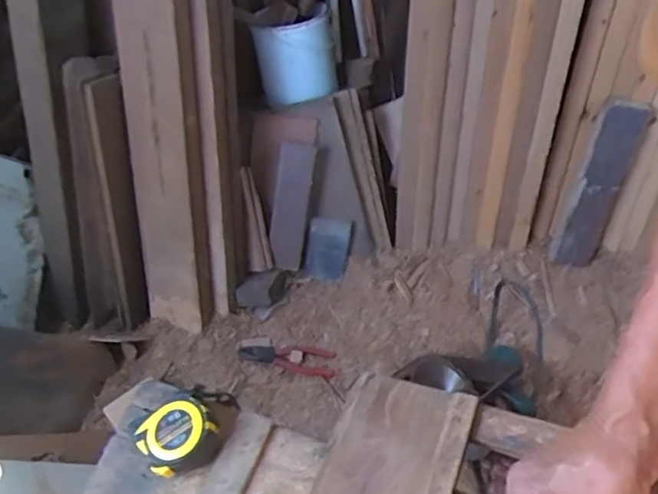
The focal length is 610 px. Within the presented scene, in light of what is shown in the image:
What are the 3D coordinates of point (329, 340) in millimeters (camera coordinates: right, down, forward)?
(1, 188, 1223)

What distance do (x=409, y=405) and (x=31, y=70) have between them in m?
0.736

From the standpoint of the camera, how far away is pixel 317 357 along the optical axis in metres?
1.198

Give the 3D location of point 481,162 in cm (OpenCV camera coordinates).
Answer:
(31.7, -17.6, 126.4)

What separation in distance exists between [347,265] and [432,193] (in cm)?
24.3

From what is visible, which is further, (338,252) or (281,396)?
(338,252)

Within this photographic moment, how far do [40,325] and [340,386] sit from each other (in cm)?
62.2

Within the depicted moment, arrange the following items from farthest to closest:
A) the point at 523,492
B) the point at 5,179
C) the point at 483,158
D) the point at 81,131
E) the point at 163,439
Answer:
the point at 483,158, the point at 5,179, the point at 81,131, the point at 163,439, the point at 523,492

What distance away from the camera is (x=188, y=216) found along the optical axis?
118.4 cm

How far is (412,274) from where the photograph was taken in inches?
52.12

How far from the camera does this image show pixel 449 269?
4.361 feet

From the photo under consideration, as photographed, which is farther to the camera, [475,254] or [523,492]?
[475,254]

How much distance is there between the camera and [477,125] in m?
1.225

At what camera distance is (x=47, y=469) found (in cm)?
91.7

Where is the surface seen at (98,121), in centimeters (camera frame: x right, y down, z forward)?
(-38.4, -20.9, 101.2)

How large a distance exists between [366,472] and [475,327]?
759mm

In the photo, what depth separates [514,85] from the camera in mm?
1142

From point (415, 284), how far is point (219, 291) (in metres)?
0.415

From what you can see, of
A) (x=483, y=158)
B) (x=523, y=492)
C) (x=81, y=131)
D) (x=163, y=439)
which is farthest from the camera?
(x=483, y=158)

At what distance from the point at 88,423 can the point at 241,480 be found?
633mm

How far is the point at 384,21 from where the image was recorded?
140.2cm

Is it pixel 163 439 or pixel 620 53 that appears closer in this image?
pixel 163 439

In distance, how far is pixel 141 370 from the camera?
1181mm
